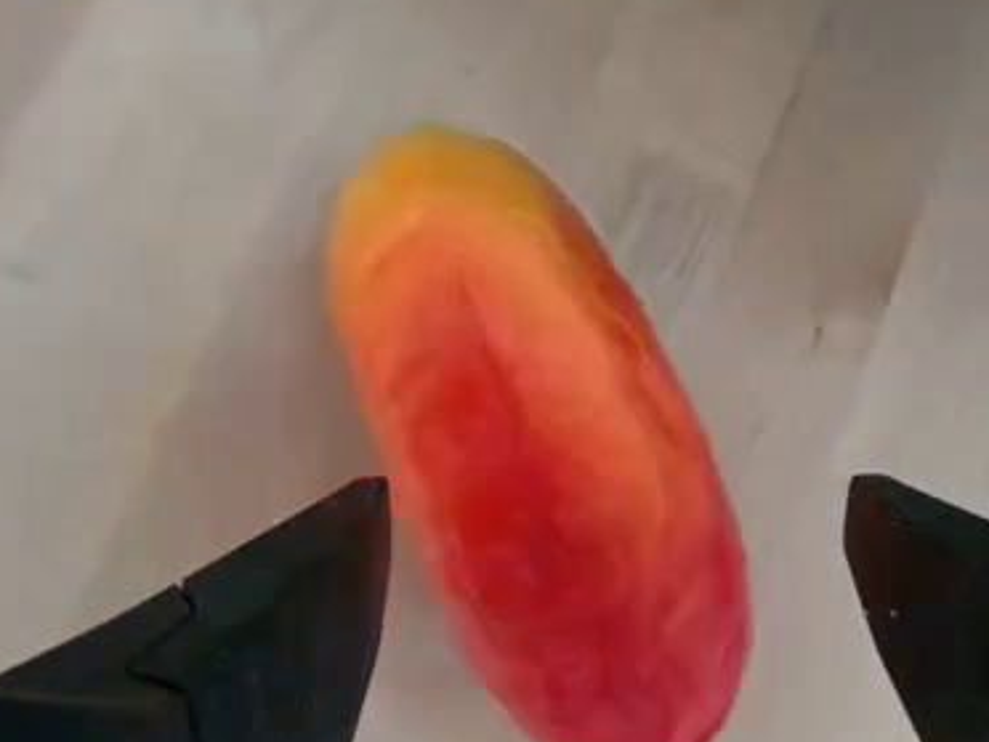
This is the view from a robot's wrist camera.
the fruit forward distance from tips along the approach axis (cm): 2
